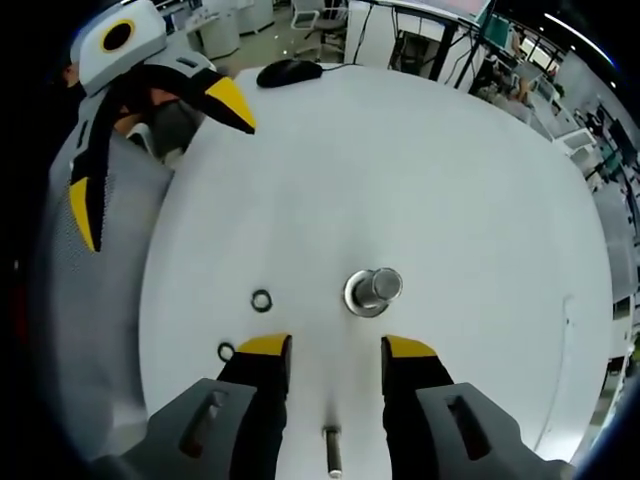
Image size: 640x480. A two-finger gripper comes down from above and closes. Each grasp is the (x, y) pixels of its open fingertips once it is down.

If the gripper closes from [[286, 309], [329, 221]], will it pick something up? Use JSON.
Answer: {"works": false, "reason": "misses"}

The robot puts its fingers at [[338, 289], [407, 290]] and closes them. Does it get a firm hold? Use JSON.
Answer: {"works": true}

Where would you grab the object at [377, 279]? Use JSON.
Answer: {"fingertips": [[360, 262], [386, 319]]}

